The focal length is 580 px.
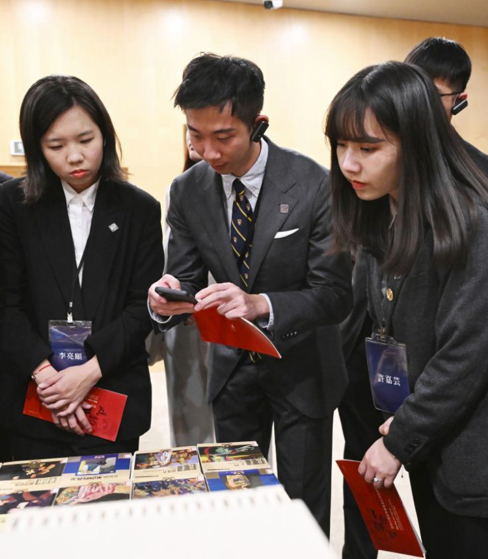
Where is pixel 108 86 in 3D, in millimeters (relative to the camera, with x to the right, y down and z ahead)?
(-1147, -1645, 4953)

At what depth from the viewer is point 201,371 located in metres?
2.41

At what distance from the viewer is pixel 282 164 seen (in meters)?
1.74

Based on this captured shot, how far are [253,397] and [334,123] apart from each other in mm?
918

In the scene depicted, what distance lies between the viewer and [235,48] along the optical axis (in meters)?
5.22

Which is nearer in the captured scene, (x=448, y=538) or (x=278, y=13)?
(x=448, y=538)

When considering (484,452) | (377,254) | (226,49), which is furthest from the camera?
(226,49)

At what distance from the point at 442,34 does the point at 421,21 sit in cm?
26

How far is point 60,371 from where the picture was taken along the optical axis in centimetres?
173

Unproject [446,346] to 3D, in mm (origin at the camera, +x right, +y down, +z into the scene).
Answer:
(399, 133, 1148)

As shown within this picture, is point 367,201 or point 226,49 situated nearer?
point 367,201

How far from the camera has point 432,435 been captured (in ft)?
3.88

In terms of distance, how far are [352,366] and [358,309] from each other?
0.23 m

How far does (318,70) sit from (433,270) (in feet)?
15.6

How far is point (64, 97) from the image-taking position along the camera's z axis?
170 centimetres

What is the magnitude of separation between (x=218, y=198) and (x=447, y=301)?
2.74 ft

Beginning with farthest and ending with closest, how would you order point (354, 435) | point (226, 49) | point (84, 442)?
point (226, 49) → point (354, 435) → point (84, 442)

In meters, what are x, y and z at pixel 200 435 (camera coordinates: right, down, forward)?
(-0.18, 0.65, 2.44)

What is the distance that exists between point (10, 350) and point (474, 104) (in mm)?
5592

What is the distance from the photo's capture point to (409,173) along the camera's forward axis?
1149 millimetres

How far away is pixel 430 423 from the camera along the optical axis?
1.17 metres

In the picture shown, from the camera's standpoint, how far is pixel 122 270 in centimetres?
179

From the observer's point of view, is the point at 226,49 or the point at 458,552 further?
the point at 226,49
